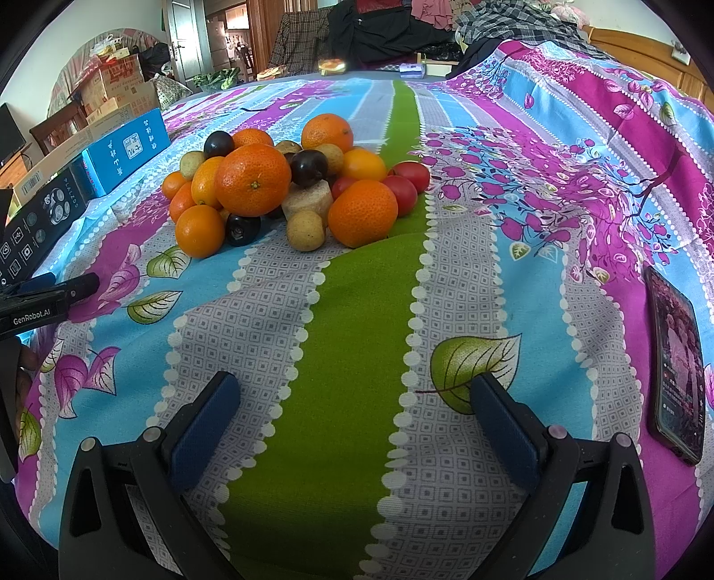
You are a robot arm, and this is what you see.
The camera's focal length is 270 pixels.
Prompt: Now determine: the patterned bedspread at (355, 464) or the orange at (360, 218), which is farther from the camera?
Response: orange

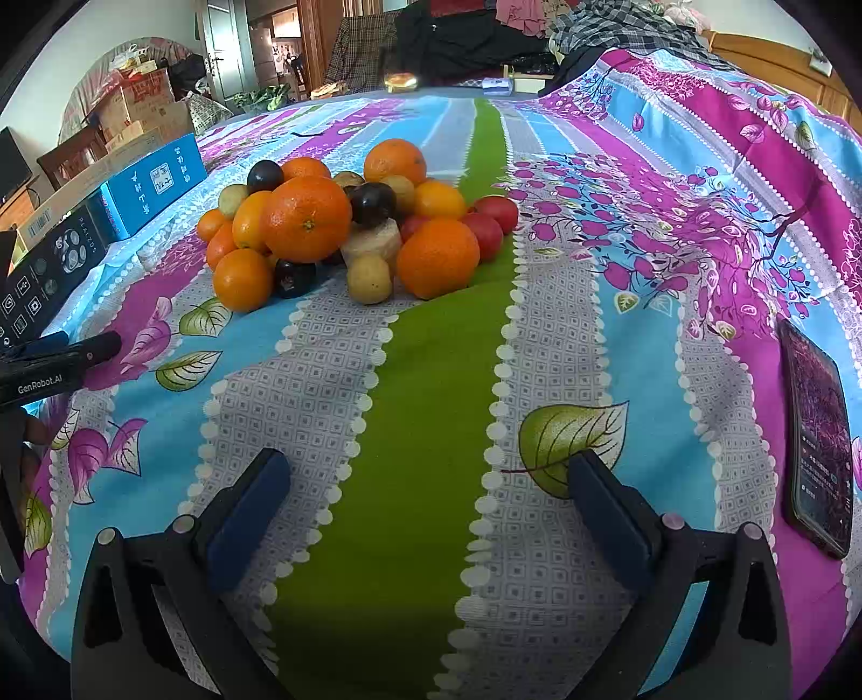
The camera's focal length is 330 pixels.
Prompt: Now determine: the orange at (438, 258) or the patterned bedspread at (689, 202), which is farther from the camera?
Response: patterned bedspread

